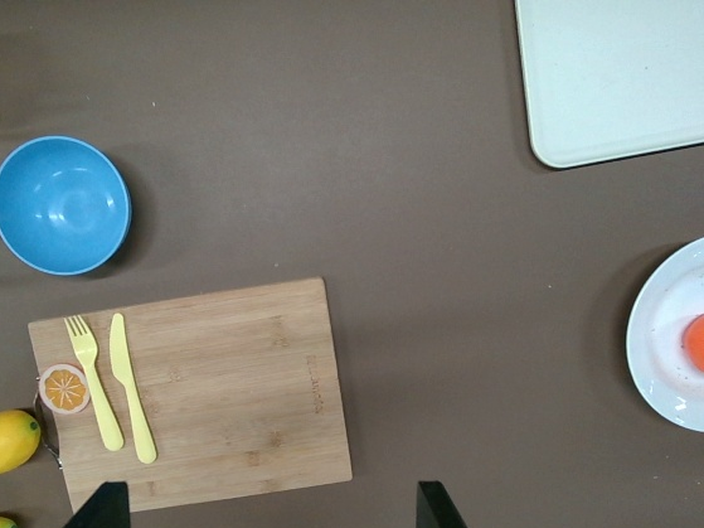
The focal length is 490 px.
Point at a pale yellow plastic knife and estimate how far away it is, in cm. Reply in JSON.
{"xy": [120, 355], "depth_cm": 53.7}
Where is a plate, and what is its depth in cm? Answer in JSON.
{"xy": [669, 303], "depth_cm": 54.3}
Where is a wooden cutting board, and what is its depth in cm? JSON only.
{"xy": [234, 366], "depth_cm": 54.3}
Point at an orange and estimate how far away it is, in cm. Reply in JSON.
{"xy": [62, 384], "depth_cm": 54.0}
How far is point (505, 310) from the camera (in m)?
0.550
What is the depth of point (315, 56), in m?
0.510
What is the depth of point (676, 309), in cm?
54.5
